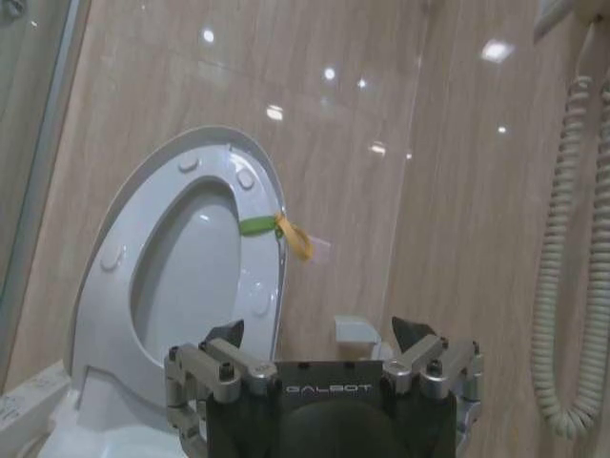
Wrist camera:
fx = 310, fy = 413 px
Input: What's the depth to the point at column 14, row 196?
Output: 88.9 cm
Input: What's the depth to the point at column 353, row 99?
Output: 99.0 cm
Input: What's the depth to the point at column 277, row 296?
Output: 59.4 cm
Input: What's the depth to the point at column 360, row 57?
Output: 99.8 cm
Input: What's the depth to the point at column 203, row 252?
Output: 67.3 cm
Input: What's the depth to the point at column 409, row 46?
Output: 101.3 cm
